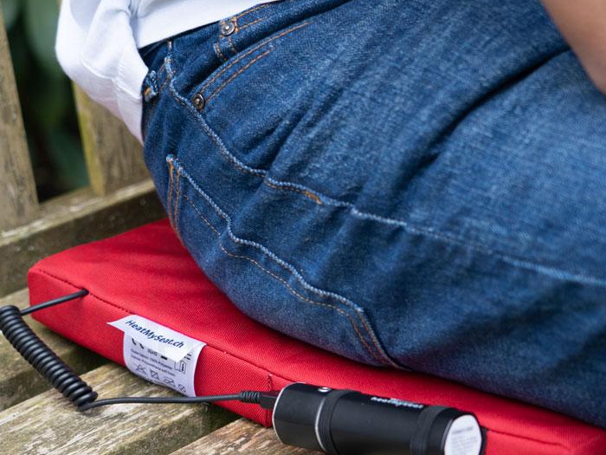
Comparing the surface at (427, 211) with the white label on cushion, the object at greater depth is the white label on cushion.
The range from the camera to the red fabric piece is 106.0 centimeters.
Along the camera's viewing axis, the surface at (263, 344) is 107.7 centimeters out.
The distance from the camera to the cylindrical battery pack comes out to 96.8 centimeters.
